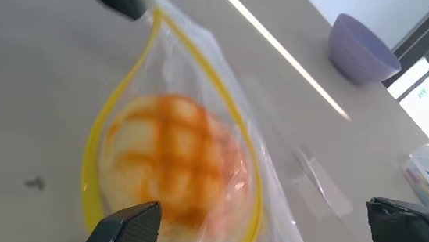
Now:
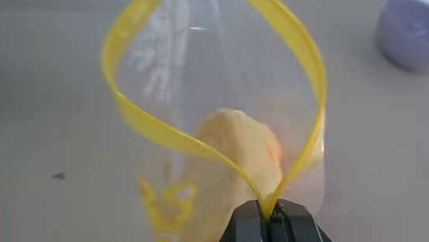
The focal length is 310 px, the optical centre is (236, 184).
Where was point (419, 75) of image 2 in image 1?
[361, 88]
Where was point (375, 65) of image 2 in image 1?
[330, 74]
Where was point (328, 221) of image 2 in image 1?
[350, 227]
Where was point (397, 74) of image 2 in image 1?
[347, 84]
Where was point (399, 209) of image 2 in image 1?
hidden
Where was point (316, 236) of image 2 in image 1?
on the gripper
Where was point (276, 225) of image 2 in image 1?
on the gripper
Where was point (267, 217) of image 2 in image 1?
on the gripper
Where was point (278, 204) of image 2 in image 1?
on the gripper
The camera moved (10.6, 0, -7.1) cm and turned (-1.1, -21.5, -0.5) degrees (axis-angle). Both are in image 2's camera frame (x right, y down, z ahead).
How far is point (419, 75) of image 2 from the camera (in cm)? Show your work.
In image 1: (361, 88)
Lens distortion: small
Without the rotation = (361, 88) rotated by (1.1, 21.5, 0.5) degrees = (533, 55)
Shift in x = 533 - 419 = 114 px
Pixels from centre = 533 - 236 = 297 px
Depth = (focal length * move right - pixels from centre * move ahead) / shift = (310 * 10.6 - 297 * (-7.1)) / 114 = (3286 - (-2108.7)) / 114 = 5394.7 / 114 = 47.3 cm
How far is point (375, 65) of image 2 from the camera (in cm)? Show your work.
In image 1: (330, 74)
Lens distortion: small
Without the rotation = (330, 74) rotated by (1.1, 21.5, 0.5) degrees = (484, 43)
Shift in x = 484 - 375 = 109 px
Pixels from centre = 484 - 236 = 248 px
Depth = (focal length * move right - pixels from centre * move ahead) / shift = (310 * 10.6 - 248 * (-7.1)) / 109 = (3286 - (-1760.8)) / 109 = 5046.8 / 109 = 46.3 cm
